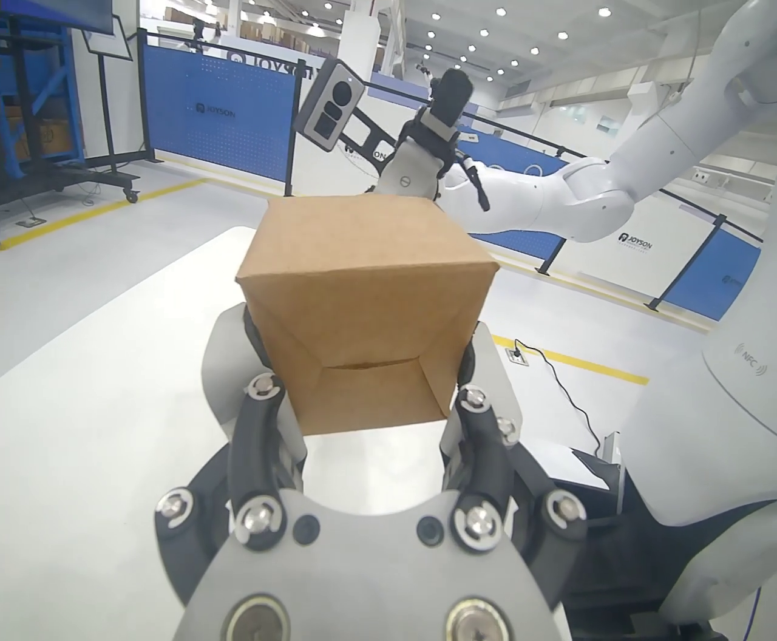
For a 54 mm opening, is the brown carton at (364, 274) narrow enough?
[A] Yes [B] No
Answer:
[B]
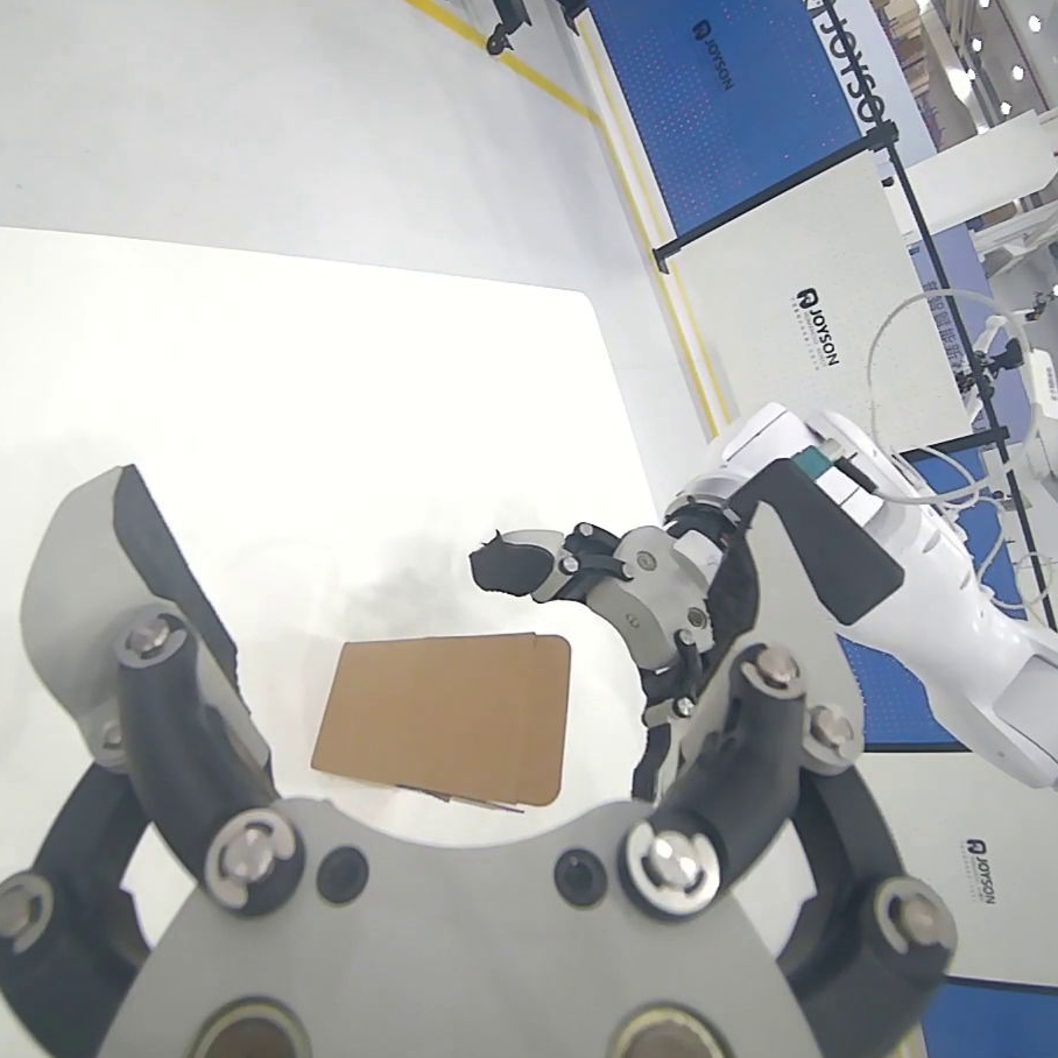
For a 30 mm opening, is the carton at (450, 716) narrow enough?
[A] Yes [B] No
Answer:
[B]
